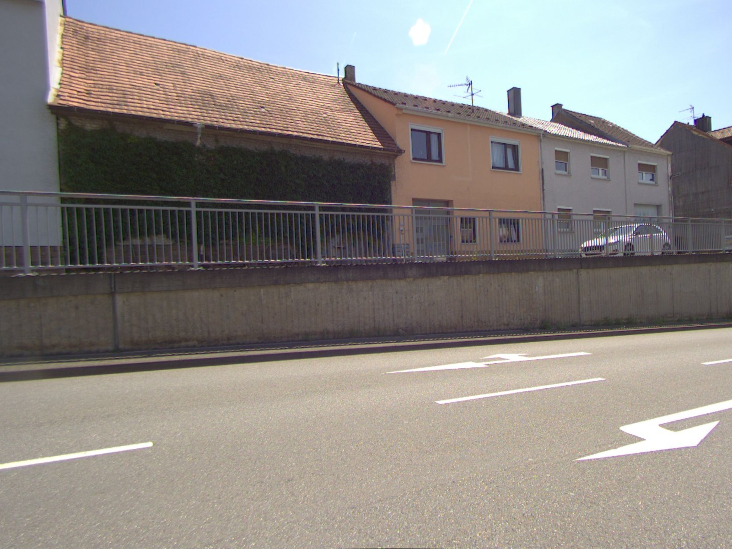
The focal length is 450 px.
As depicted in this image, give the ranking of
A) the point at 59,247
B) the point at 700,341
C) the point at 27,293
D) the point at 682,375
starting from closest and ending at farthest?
the point at 682,375 → the point at 27,293 → the point at 700,341 → the point at 59,247

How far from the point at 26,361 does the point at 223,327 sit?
2.93 m

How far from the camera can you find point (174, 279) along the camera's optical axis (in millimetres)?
8365

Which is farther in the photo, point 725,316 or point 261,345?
point 725,316

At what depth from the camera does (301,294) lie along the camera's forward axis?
9511mm

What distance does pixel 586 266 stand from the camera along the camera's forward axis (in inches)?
531

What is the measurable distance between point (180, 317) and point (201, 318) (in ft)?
1.15

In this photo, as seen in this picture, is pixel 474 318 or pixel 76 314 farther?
pixel 474 318

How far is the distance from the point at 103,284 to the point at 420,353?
221 inches

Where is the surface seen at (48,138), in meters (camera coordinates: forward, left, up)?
(13.13, 8.73, 3.60)

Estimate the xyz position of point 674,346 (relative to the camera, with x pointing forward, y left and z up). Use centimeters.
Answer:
(964, -692, -155)

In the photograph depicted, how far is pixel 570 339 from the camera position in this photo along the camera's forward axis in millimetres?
10618

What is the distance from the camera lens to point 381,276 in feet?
34.0

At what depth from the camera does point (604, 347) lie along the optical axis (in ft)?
30.8

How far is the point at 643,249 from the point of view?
16616 mm

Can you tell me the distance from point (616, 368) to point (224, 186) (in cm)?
1255

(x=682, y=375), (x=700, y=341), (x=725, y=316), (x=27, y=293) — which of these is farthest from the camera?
(x=725, y=316)

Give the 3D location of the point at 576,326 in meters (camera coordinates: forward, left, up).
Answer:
(11.99, -5.78, -1.39)

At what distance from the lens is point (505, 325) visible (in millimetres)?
11979

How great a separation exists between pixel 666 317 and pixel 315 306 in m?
13.2

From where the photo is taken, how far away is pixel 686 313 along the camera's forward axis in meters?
15.9

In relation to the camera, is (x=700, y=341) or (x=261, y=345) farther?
(x=700, y=341)

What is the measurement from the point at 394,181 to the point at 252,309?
11.0m
